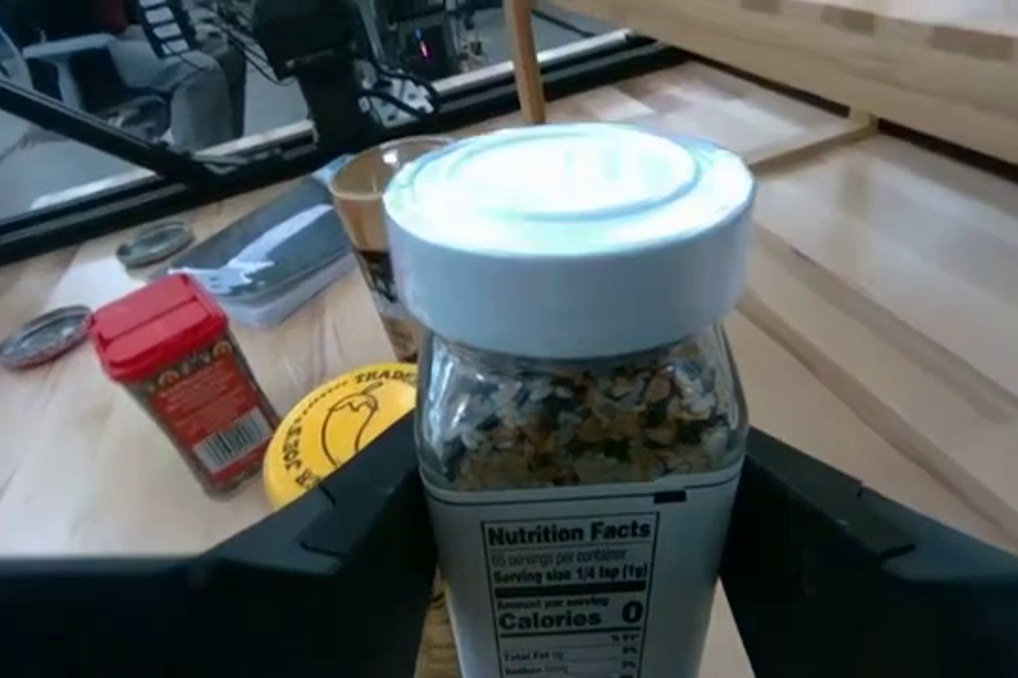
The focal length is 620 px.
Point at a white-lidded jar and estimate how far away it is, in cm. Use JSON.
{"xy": [570, 226], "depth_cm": 6.4}
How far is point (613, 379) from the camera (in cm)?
7.0
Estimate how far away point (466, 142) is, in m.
0.085
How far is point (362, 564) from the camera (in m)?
0.061
